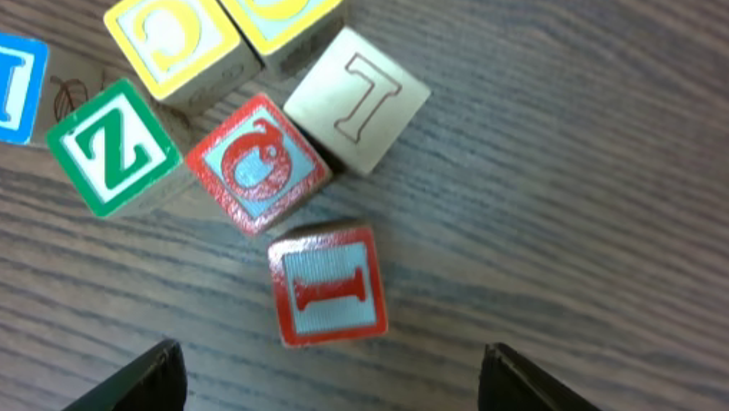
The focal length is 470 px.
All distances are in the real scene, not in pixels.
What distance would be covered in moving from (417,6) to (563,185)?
0.077 m

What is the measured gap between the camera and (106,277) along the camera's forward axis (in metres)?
0.155

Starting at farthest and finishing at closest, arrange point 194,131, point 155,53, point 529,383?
point 194,131, point 155,53, point 529,383

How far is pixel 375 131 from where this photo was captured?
0.126 m

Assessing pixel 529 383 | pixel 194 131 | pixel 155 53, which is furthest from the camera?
pixel 194 131

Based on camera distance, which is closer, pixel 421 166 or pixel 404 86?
pixel 404 86

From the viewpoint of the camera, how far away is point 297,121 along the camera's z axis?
12.6 cm

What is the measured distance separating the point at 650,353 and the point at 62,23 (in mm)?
229

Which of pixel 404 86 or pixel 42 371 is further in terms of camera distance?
pixel 42 371

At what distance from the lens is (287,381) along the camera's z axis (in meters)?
0.158

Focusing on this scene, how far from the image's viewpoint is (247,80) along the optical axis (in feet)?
0.502

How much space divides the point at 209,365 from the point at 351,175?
0.082 meters

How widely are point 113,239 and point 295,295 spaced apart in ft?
0.244

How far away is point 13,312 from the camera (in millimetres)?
154

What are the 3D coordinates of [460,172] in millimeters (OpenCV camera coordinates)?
(32, -11, 158)

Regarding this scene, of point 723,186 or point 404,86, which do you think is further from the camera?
point 723,186

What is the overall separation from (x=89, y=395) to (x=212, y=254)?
0.298ft

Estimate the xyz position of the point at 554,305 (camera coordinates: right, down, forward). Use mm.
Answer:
(63, 33, 160)

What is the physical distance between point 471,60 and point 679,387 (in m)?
0.128

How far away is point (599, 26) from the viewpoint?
0.158 m

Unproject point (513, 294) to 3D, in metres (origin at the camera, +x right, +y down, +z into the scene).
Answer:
(0.049, 0.029, 0.159)

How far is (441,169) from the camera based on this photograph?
157 millimetres

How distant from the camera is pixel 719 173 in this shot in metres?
0.160
